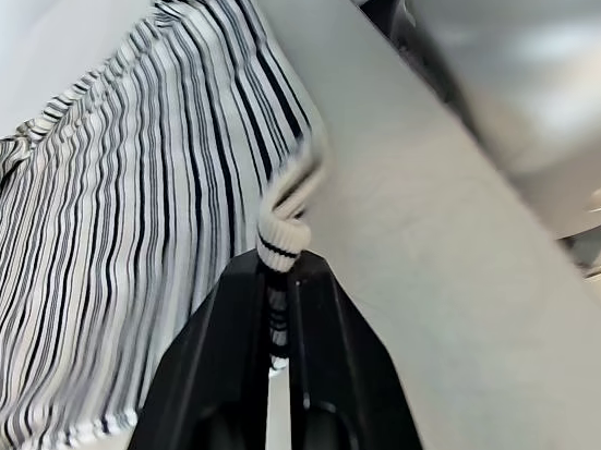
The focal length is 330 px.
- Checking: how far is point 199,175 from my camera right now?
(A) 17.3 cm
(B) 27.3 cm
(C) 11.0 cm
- A
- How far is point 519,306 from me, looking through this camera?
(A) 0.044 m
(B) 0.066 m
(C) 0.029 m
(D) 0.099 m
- D
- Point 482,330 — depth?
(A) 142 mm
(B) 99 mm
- B
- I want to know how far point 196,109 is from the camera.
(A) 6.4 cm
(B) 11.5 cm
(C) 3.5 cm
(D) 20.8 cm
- D
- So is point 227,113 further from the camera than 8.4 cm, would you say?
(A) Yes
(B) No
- A
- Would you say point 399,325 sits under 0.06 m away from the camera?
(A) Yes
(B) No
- B
